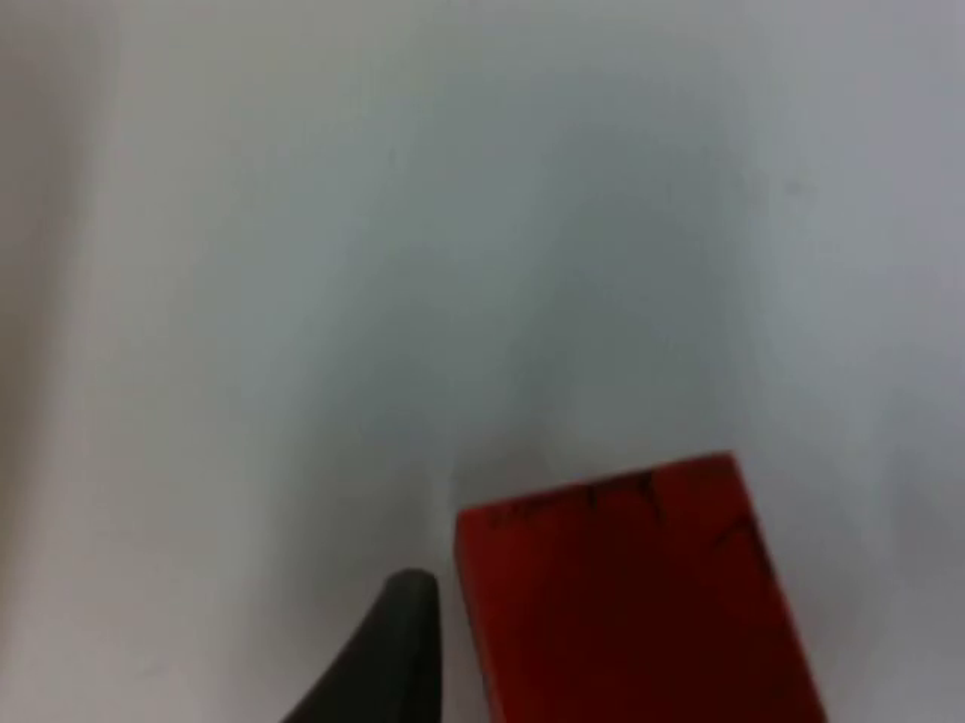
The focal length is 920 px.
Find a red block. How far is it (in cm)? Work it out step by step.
Pixel: (634, 595)
Endpoints: (479, 652), (779, 585)
Size in the image = √((779 − 479)² + (652 − 585)²) = 307 px
Actual size ≈ 4.9 cm
Depth = focal length × actual size ÷ size in the image = 920 × 4.9 ÷ 307 = 14.7 cm
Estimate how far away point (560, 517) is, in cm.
15.2
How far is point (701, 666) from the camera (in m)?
0.141
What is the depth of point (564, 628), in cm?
14.3
